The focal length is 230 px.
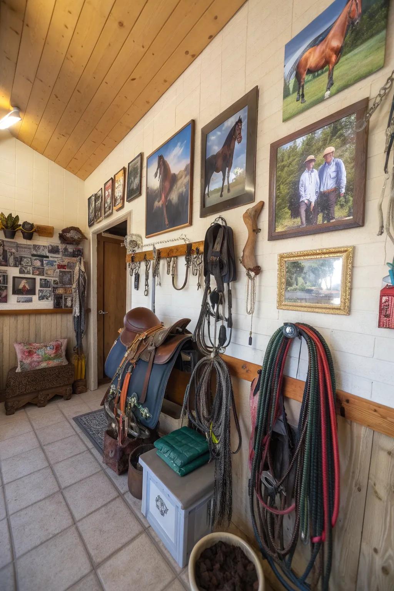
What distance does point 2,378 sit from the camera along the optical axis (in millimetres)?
3016

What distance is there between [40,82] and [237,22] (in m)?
1.83

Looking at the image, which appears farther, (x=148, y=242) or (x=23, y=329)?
(x=23, y=329)

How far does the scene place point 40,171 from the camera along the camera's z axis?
128 inches

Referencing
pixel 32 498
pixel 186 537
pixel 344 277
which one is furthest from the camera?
pixel 32 498

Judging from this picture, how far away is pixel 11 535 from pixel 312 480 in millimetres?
1742

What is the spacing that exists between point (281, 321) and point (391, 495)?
75 cm

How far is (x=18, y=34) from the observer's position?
172 centimetres

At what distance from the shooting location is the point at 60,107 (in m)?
2.33

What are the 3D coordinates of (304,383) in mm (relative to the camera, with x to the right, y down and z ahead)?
(505, 409, 1083)

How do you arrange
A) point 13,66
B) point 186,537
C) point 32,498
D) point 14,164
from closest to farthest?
1. point 186,537
2. point 32,498
3. point 13,66
4. point 14,164

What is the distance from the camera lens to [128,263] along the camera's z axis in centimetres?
254

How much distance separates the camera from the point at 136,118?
232 centimetres

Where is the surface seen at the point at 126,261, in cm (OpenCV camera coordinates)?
(-77, -37, 254)

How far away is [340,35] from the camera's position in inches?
37.6

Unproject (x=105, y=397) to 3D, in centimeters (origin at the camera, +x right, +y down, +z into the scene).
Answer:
(-72, 80, 182)

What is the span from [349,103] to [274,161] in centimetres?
35

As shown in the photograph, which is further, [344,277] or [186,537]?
[186,537]

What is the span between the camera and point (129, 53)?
66.3 inches

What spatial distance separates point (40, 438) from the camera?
229cm

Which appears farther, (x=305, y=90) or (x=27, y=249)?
(x=27, y=249)

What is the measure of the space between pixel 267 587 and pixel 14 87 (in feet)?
13.6

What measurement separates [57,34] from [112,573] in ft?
11.0
